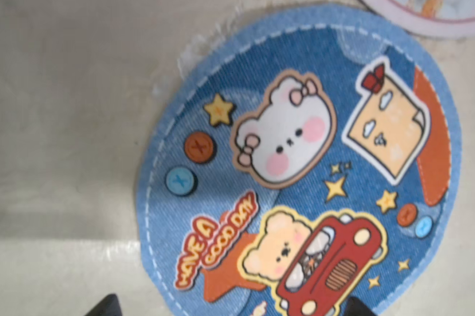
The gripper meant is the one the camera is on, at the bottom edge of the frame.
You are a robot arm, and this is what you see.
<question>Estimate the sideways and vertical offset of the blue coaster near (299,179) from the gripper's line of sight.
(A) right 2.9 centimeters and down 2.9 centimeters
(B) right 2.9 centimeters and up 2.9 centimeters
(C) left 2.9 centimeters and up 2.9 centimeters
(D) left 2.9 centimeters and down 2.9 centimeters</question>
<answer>B</answer>
